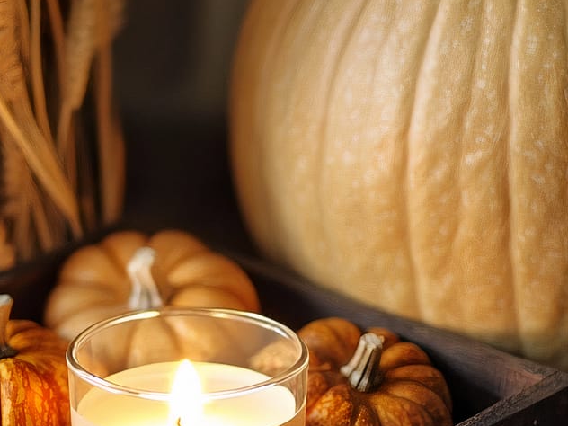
(1) At what distance from the camera does the pale mini pumpkin at (145, 291) appear? I need it in centimetres. Leave out the unit.
Solution: 90.1
(2) How far off is the point at (341, 275) from whoever took this picture? I need it in centimetres. Leave out the unit.
Solution: 96.6
(3) Depth of the point at (533, 236) from the viewer? I need it in centimetres. Leave out the unit.
Solution: 89.7
(4) The point at (506, 424) is how far from the camera? I need it in centimetres. Leave out the unit.
Solution: 80.1
(5) Quick check: how far is the point at (533, 236) from the pale mini pumpkin at (145, 291)? I need it in centimetres. Leave out the unit.
Solution: 16.4
(6) If I'm looking through this camera, how far away is the point at (363, 76)? I need it in centimetres. Leave out the unit.
Solution: 92.0
(7) Estimate the real-world distance between the point at (506, 424) and the point at (363, 76). I need it in centimetres. Leave out the unit.
Solution: 19.2
